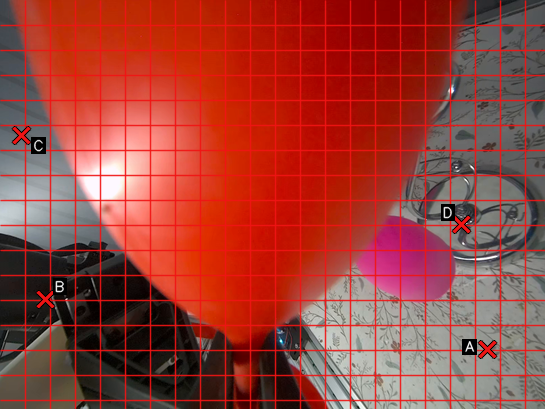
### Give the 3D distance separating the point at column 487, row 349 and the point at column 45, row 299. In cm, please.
Just about 51.4cm.

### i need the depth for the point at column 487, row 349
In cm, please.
Roughly 34.4cm from the viewpoint.

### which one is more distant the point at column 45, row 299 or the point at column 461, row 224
The point at column 461, row 224 is further.

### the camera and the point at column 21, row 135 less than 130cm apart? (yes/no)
Yes.

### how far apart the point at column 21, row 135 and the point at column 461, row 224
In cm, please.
I get 98.7cm.

